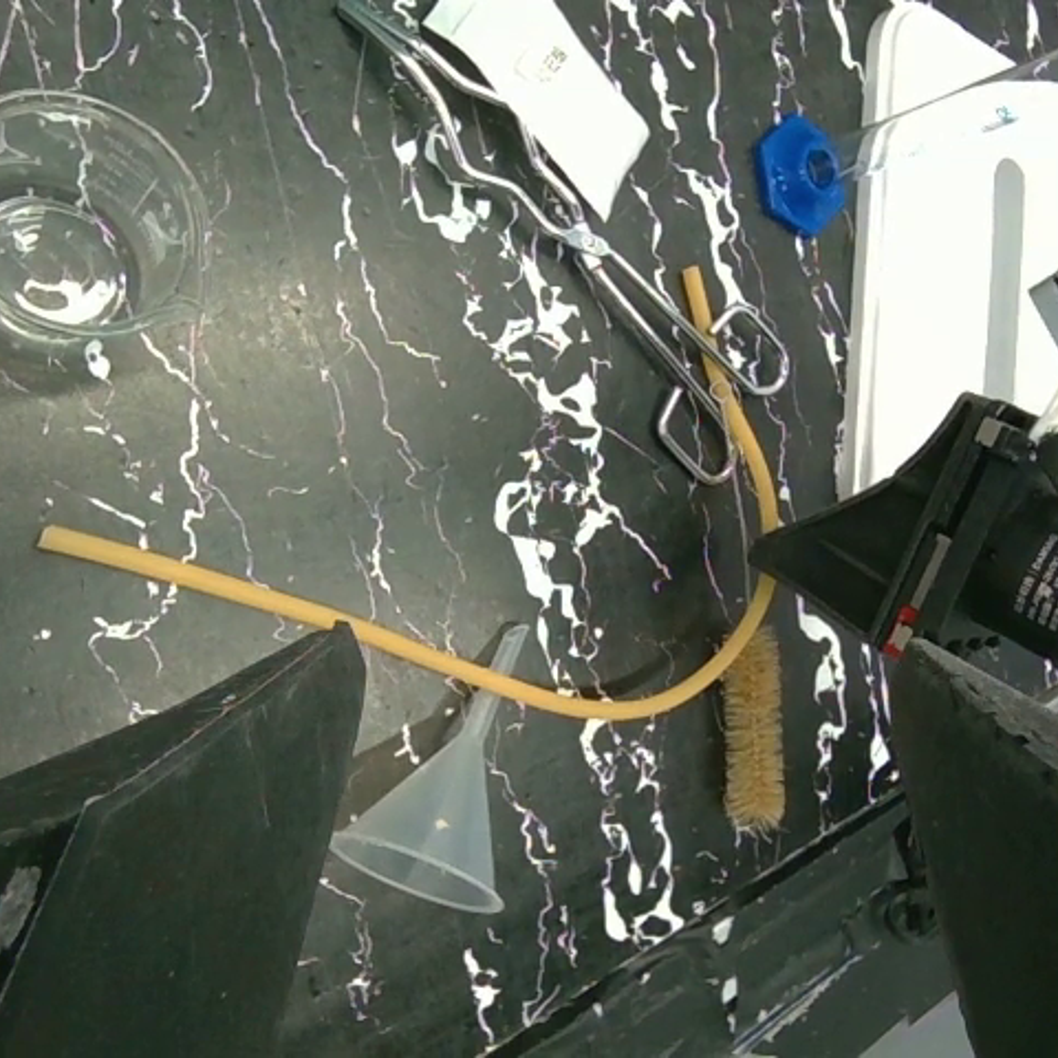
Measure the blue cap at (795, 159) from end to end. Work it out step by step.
True size ≈ 5.6 cm
Endpoints: (787, 117), (811, 236)
Apparent size = √((811 − 787)² + (236 − 117)²) = 121 px
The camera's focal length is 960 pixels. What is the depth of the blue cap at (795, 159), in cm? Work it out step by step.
Depth = focal length × true size ÷ apparent size = 960 × 5.6 ÷ 121 = 44.4 cm
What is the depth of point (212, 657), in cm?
31.0
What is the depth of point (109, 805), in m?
0.081
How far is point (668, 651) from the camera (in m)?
0.422
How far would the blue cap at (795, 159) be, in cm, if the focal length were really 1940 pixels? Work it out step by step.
Depth = focal length × true size ÷ apparent size = 1940 × 5.6 ÷ 121 = 89.8 cm
